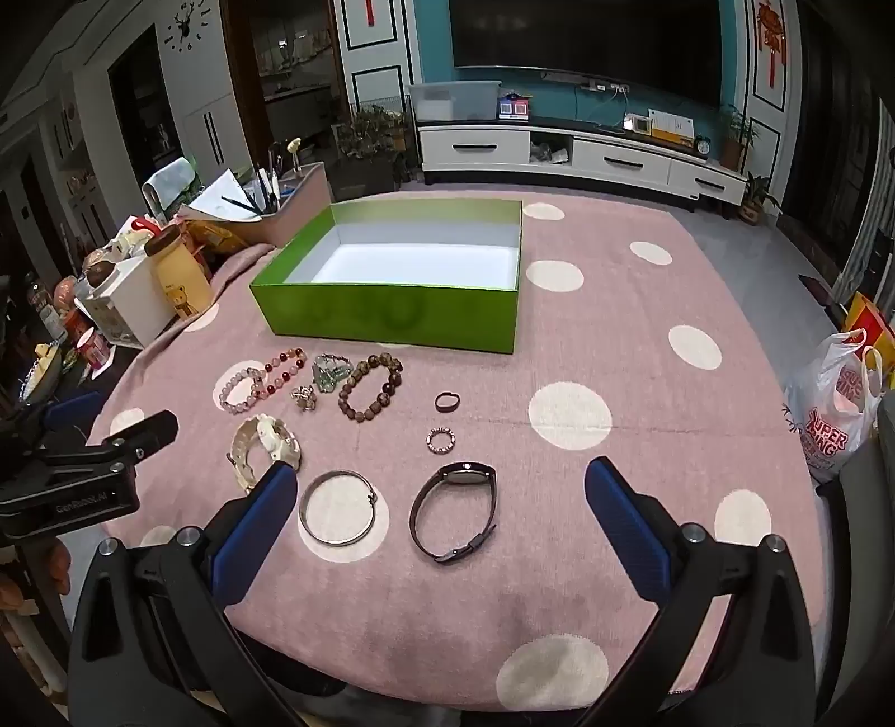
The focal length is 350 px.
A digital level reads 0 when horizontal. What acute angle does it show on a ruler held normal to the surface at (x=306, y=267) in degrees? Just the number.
3
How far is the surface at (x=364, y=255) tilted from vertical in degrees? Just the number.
89
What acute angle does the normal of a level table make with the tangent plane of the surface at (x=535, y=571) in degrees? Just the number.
90
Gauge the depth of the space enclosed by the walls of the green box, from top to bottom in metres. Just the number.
0.072
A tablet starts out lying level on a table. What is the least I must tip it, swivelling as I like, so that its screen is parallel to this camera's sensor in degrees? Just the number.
42
